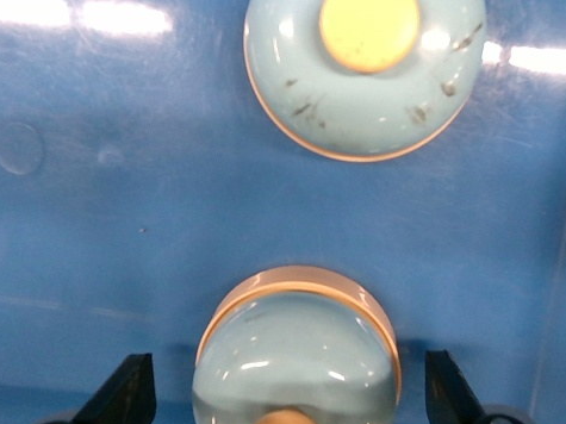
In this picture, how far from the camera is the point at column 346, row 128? 10.3 cm
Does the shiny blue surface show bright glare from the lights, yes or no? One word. Yes
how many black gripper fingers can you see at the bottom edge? Two fingers
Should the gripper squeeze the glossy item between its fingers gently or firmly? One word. Gently
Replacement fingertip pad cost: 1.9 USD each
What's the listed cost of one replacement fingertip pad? 1.9 USD
